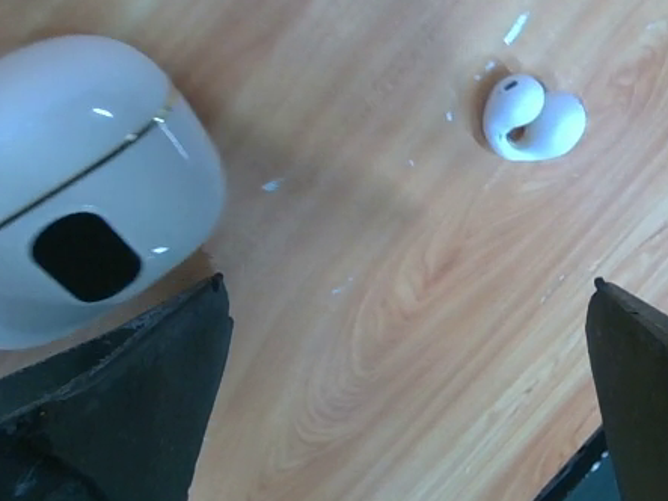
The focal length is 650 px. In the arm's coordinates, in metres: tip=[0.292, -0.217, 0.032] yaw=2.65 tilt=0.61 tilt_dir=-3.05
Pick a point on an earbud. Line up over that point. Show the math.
Earbud: pixel (549, 116)
Going straight down, the gripper lands at: (358, 236)
Gap right in the image ~ 0.051 m
Gap up in the image ~ 0.026 m
Image right, in the arm's axes = (cos(yaw), sin(yaw)) = (cos(2.65), sin(2.65)) = (-0.882, 0.472)
Image up, in the arm's axes = (-sin(yaw), cos(yaw)) = (-0.472, -0.882)
Move = gap right * image right + gap up * image up = 0.051 * (-0.882, 0.472) + 0.026 * (-0.472, -0.882) = (-0.057, 0.001) m
Target = tip + move = (0.292, -0.217) + (-0.057, 0.001) = (0.235, -0.216) m
Distance to move = sqrt((-0.057)**2 + 0.001**2) = 0.057 m
Lined up before moving (within 0.02 m)? 0.057 >= 0.02, so no
